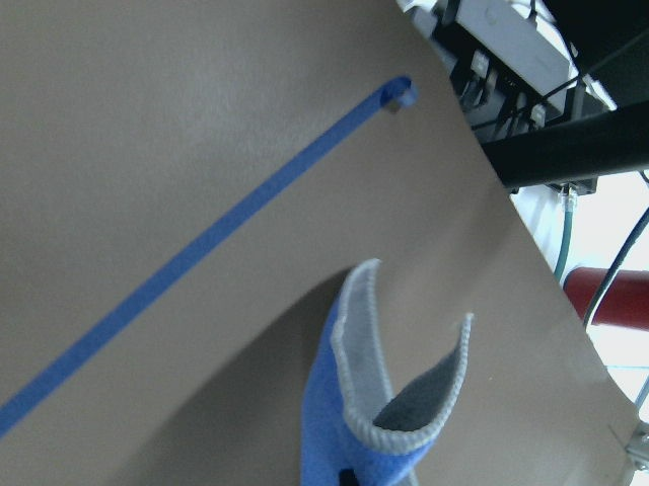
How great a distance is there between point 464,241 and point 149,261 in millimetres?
196

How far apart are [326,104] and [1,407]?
207mm

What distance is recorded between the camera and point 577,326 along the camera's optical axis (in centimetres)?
36.6

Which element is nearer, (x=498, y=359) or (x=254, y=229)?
(x=254, y=229)

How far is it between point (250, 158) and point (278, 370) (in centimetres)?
11.2

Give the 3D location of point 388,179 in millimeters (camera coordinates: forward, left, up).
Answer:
(279, -38, 37)

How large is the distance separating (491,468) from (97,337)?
27.2cm

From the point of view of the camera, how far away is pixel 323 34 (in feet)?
0.84

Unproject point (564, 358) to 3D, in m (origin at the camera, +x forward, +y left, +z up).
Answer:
(0.360, -0.183, -0.090)

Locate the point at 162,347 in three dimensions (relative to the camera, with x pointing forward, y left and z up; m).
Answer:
(0.222, 0.077, -0.050)

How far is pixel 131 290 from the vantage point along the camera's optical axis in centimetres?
21.5

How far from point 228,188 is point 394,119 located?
11.1 centimetres

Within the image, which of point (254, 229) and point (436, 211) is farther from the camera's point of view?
point (436, 211)

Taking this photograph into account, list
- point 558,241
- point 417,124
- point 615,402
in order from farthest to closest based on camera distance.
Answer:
1. point 558,241
2. point 615,402
3. point 417,124

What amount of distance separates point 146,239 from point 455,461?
0.24m

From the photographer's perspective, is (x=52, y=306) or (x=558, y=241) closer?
(x=52, y=306)

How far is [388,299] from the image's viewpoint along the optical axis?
0.925 feet

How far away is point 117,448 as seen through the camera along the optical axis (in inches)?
8.42

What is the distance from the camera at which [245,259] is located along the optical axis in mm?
240

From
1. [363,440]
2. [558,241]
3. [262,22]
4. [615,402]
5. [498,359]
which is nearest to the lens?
[363,440]

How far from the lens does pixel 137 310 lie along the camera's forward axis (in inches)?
8.50

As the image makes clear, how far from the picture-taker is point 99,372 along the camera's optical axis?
8.26 inches

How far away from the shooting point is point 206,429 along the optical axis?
23.3 centimetres
